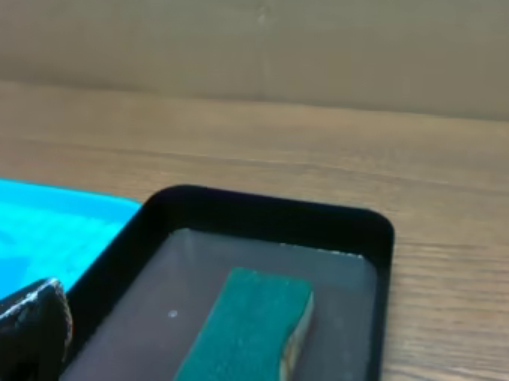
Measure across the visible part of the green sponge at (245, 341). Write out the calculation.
Physical size: about 5.5 cm
Edges: (203, 328), (296, 358)
Apparent size = sqrt((296 - 203)^2 + (358 - 328)^2) = 98 px
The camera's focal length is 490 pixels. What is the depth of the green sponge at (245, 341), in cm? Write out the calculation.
Distance = focal length * physical size / apparent size = 490 * 5.5 / 98 = 27.5 cm
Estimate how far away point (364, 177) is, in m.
0.479
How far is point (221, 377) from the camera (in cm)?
24.8
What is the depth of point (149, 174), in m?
0.483
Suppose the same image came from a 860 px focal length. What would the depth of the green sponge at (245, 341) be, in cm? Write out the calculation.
Distance = focal length * physical size / apparent size = 860 * 5.5 / 98 = 48.3 cm
